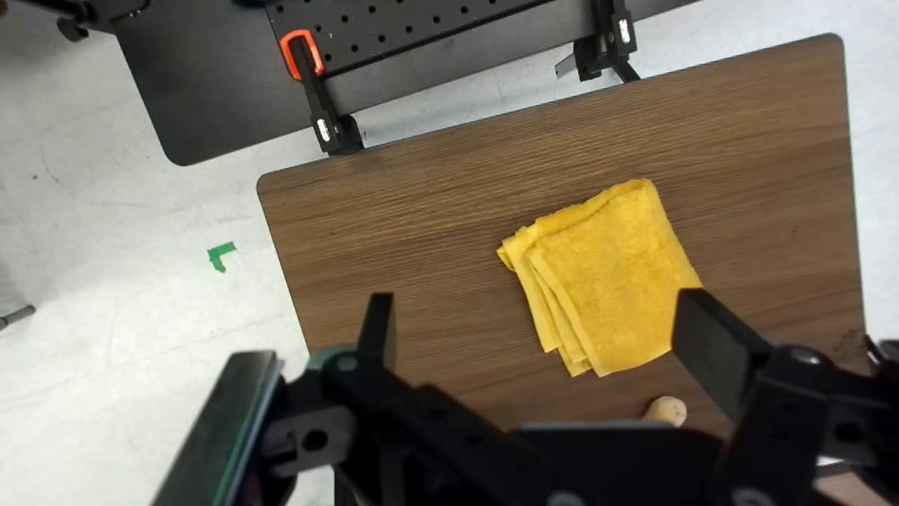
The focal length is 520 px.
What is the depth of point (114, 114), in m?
1.207
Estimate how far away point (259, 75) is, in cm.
47.7
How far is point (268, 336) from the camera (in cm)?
133.9
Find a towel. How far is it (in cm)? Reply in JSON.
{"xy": [610, 268], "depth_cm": 55.7}
